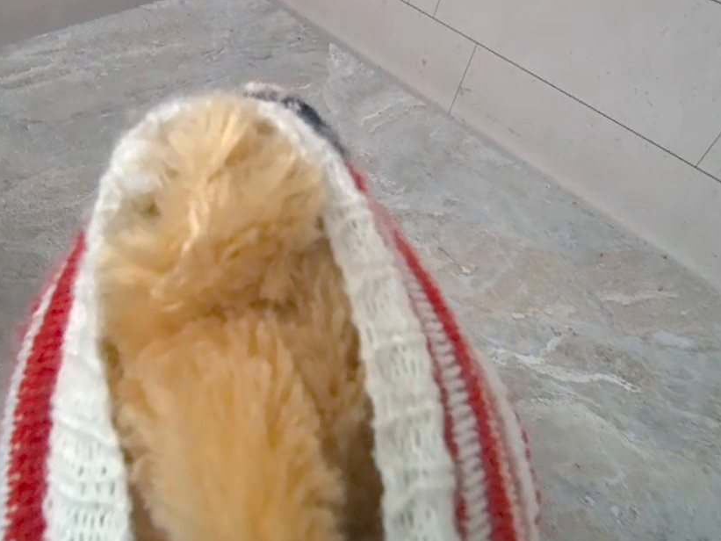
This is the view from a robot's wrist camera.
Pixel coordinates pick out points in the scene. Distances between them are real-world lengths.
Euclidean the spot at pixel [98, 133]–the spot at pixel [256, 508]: 53.5 centimeters.
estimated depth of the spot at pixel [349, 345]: 9.4 centimeters.
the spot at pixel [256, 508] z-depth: 8.1 centimeters.
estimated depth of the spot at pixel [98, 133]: 53.3 centimeters.
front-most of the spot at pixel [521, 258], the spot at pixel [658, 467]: The spot at pixel [658, 467].
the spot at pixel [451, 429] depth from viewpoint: 9.3 centimeters.
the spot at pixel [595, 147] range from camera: 63.7 centimeters.
